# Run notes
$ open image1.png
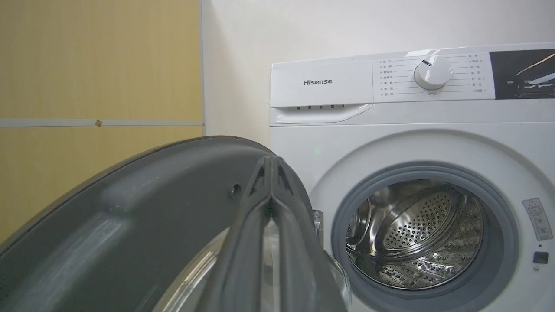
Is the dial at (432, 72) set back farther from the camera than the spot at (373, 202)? no
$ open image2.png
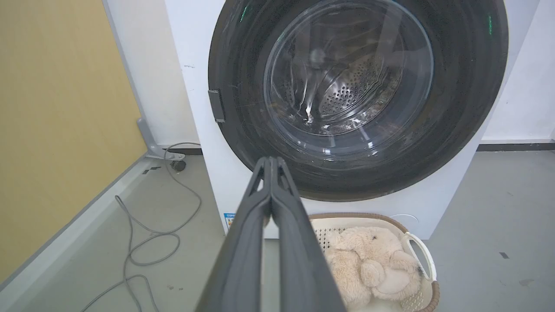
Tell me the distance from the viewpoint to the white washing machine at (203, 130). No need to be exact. ~46 centimeters
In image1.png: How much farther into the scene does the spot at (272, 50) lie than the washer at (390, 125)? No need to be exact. ~54 centimeters
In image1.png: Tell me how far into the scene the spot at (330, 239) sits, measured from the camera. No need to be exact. ~46 centimeters
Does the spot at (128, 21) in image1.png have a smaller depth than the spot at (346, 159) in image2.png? no
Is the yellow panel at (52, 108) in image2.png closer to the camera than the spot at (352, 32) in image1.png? yes
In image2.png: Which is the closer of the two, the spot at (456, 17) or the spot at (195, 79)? the spot at (456, 17)
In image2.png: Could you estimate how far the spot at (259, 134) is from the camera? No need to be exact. ~45 centimeters
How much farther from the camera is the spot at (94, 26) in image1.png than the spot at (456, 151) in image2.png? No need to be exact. 17 centimeters
